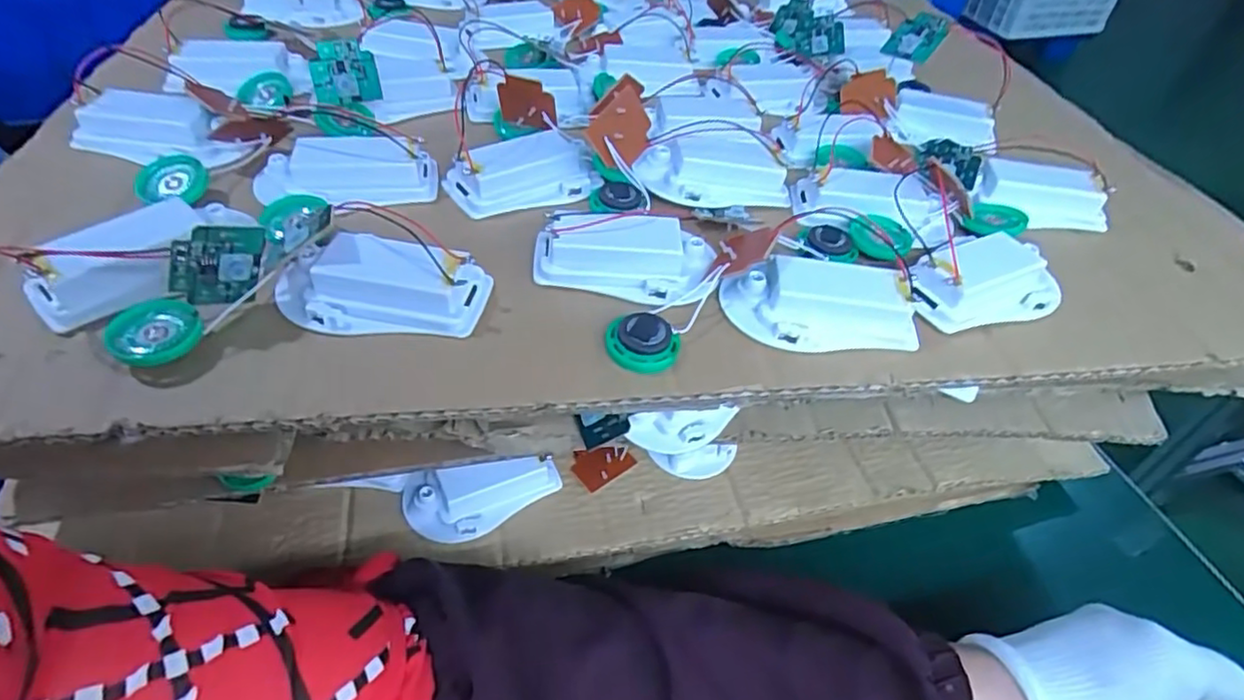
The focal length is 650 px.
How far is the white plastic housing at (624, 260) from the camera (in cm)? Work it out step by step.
Edge pixels: (536, 237), (709, 270)
Physical size ≈ 7.5 cm
Size in the image = √((709 − 536)² + (270 − 237)²) = 176 px
Distance = focal length × physical size / size in the image = 650 × 7.5 / 176 = 27.7 cm
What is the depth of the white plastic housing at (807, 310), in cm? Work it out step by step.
Edge pixels: (718, 296), (914, 320)
Physical size ≈ 8.0 cm
Size in the image = √((914 − 718)² + (320 − 296)²) = 197 px
Distance = focal length × physical size / size in the image = 650 × 8.0 / 197 = 26.4 cm
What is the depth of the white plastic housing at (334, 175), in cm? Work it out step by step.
Edge pixels: (254, 177), (438, 177)
Physical size ≈ 8.6 cm
Size in the image = 438 − 254 = 184 px
Distance = focal length × physical size / size in the image = 650 × 8.6 / 184 = 30.4 cm
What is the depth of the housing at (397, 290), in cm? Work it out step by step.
Edge pixels: (276, 282), (493, 286)
Physical size ≈ 8.4 cm
Size in the image = √((493 − 276)² + (286 − 282)²) = 217 px
Distance = focal length × physical size / size in the image = 650 × 8.4 / 217 = 25.2 cm
